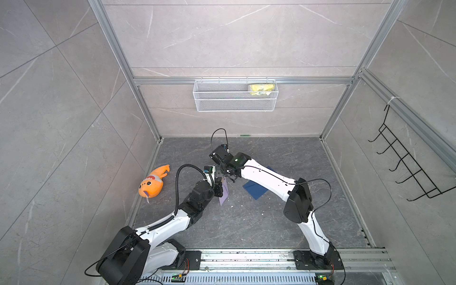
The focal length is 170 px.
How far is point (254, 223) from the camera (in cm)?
85.3
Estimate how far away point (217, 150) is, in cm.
66.8
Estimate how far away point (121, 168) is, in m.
0.861
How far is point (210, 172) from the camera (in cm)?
72.8
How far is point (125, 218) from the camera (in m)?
0.909
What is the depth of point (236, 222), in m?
0.858
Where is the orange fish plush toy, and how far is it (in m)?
(150, 186), 0.883 m
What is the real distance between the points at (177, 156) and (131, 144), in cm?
27.1
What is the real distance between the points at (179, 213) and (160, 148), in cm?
71.7
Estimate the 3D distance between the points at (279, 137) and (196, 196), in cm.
81.9
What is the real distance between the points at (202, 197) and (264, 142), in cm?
68.5
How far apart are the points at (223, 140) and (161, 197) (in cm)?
53.4
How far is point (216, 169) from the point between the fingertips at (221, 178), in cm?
9.0
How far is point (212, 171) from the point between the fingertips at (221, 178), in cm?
12.1
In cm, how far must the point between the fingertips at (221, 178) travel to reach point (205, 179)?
14.1
